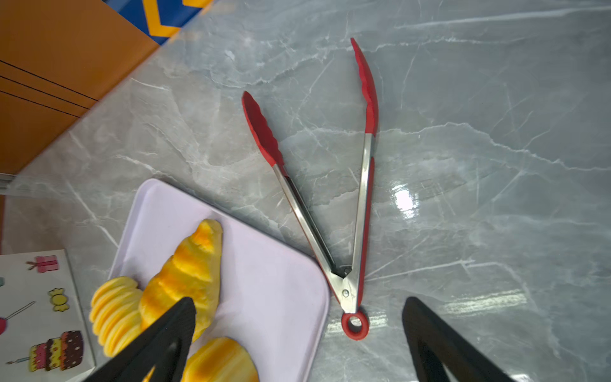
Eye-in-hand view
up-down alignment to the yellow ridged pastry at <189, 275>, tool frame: 85 millimeters down
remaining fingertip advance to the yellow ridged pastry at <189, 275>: 94 millimeters
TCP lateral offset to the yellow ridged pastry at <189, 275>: 113 millimeters left
